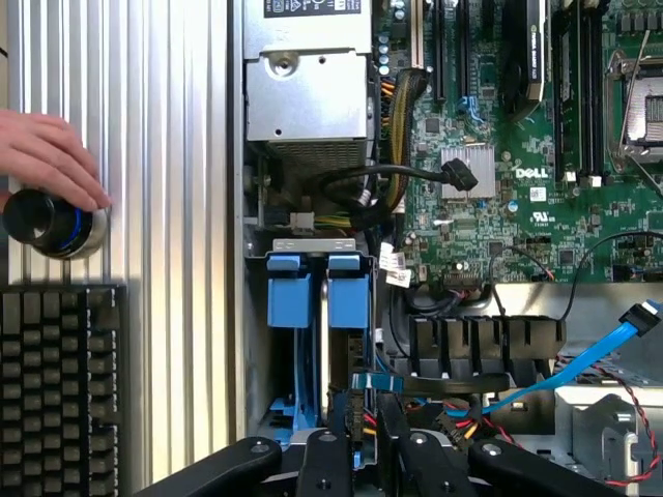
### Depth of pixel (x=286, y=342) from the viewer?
271 millimetres.

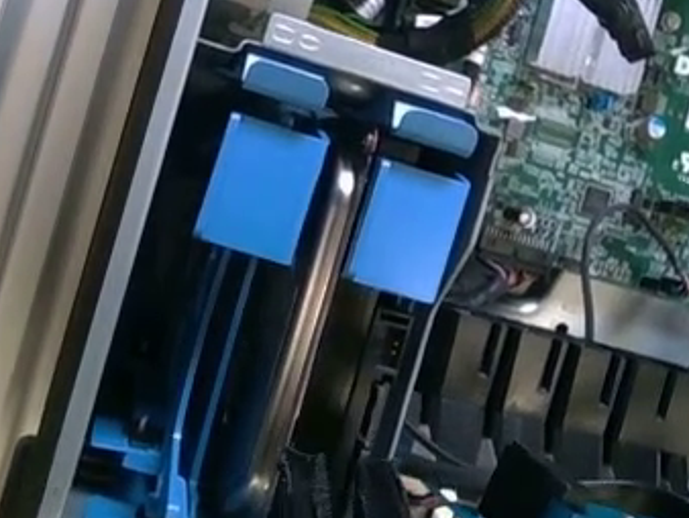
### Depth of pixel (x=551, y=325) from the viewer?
350 millimetres.

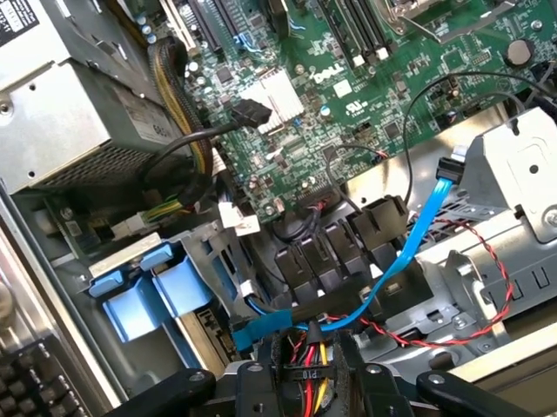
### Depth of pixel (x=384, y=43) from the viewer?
287 millimetres.

